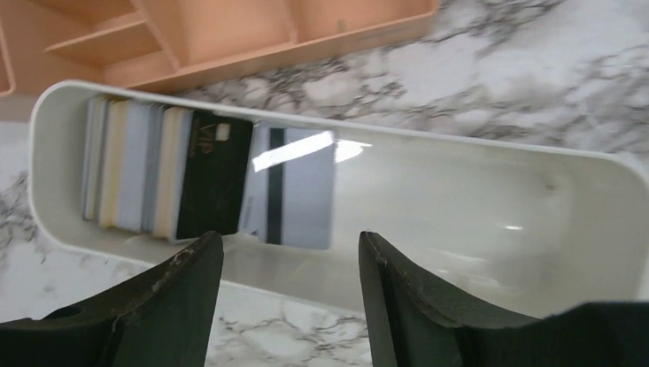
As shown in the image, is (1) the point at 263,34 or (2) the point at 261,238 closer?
(1) the point at 263,34

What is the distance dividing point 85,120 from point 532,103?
0.292 meters

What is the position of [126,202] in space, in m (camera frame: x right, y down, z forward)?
(-0.133, 0.013, 0.252)

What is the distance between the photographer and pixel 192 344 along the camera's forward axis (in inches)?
4.13

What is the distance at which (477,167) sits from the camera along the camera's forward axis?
0.844 ft

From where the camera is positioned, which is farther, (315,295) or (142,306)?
(315,295)

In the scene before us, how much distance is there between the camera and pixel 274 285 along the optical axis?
25.2 centimetres

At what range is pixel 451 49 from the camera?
0.831ft

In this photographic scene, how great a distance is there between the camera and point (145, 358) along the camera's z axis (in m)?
0.074

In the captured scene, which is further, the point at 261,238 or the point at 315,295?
the point at 261,238

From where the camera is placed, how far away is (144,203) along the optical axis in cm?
25.0

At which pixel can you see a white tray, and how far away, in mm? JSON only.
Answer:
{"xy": [462, 166], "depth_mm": 259}

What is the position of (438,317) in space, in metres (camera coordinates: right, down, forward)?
(0.020, 0.024, 0.069)

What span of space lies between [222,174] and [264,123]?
0.047m

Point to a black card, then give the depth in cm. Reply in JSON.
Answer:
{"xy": [217, 178], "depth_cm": 26.2}

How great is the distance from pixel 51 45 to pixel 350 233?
23.6cm

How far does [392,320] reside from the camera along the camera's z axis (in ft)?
0.311

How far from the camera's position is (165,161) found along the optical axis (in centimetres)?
24.6

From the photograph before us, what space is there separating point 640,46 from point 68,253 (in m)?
0.448
